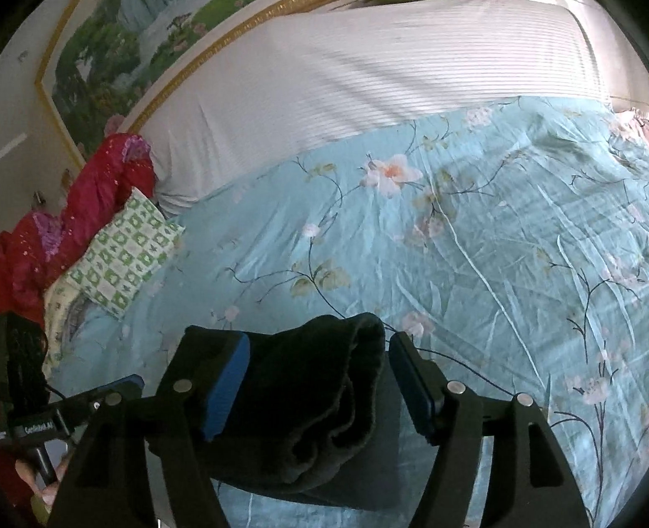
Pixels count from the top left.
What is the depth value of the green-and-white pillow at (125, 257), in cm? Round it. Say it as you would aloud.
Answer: Fifty-five centimetres.
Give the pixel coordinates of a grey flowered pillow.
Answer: No grey flowered pillow visible.
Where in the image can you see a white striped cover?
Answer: (383, 77)
